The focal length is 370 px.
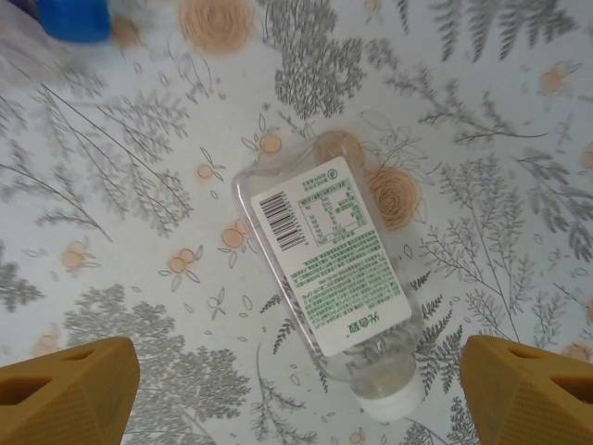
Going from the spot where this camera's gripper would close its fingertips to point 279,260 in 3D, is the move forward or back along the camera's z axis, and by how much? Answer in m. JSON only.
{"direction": "forward", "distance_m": 0.091}

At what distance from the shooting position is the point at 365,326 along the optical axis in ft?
0.623

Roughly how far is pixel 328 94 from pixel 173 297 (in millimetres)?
154

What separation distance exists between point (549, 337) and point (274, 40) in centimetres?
26.6

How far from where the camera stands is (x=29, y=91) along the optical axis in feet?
0.668

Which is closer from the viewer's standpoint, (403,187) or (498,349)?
(498,349)

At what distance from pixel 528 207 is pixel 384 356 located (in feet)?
0.451

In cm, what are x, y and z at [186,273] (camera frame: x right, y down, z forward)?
(-6.7, 3.1, 22.1)

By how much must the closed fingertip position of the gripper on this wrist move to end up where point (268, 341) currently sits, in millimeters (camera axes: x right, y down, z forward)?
(-19, 41, 136)

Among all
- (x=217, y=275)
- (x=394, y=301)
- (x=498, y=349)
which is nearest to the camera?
(x=498, y=349)

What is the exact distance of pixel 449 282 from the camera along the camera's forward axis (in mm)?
237

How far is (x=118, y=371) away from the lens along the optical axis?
85mm

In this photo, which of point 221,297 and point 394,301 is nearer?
point 394,301

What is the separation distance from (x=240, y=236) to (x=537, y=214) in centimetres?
19.4

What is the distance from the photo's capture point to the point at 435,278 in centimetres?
23.6

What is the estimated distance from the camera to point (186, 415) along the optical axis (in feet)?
0.750

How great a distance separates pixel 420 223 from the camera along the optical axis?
23.2 cm

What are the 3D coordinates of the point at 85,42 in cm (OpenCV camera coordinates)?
(-10.5, -8.9, 18.0)

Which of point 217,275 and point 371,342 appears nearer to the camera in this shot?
point 371,342

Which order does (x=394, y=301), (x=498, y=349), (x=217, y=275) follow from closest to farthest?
1. (x=498, y=349)
2. (x=394, y=301)
3. (x=217, y=275)

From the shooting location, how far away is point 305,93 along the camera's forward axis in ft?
0.714

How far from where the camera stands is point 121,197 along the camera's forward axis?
21.3cm

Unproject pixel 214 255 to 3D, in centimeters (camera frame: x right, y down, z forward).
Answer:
(-5.0, 2.0, 22.1)

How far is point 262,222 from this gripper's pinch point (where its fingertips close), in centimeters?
9.6

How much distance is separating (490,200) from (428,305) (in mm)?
79

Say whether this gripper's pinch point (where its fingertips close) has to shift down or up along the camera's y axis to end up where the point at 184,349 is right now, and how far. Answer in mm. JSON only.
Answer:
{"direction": "down", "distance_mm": 45}

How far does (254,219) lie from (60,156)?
0.402ft
